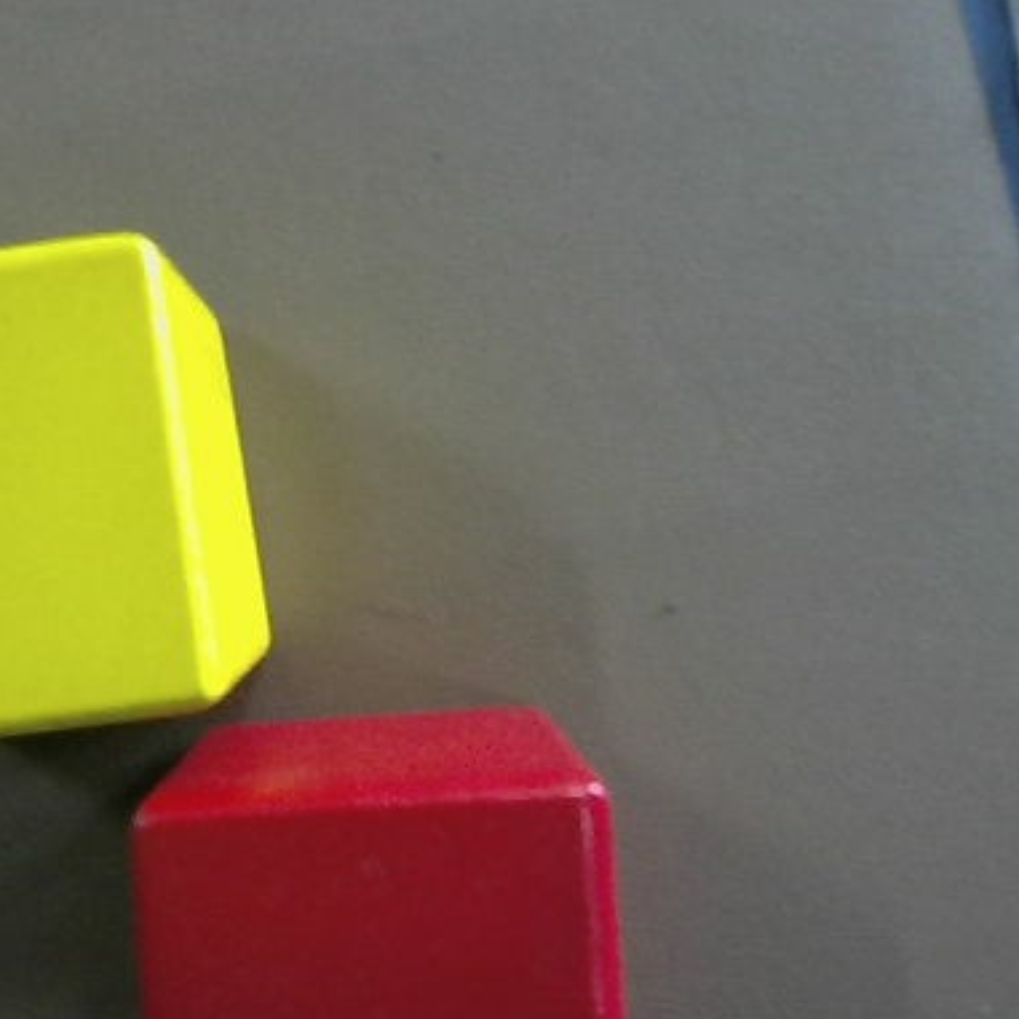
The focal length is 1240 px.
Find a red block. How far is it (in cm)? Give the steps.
Position in the image: (375, 899)
Opposite edges: (142, 967), (617, 937)
Apparent size = sqrt((617 - 142)^2 + (967 - 937)^2) = 476 px
True size: about 4.8 cm
Depth = focal length * true size / apparent size = 1240 * 4.8 / 476 = 12.5 cm
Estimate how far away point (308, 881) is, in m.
0.125
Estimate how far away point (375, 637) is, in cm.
17.5
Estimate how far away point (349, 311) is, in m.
0.175
